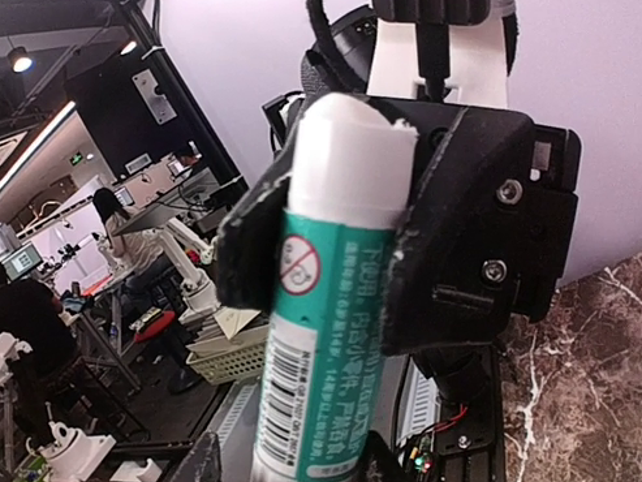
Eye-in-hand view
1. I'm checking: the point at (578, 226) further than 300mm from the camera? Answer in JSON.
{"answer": true}
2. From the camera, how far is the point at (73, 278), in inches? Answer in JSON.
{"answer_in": 131}
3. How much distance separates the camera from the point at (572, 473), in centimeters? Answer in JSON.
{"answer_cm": 35}
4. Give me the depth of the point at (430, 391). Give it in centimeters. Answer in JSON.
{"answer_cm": 58}
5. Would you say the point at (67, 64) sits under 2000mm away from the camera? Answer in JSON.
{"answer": false}
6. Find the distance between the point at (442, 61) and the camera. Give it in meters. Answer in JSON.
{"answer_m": 0.13}
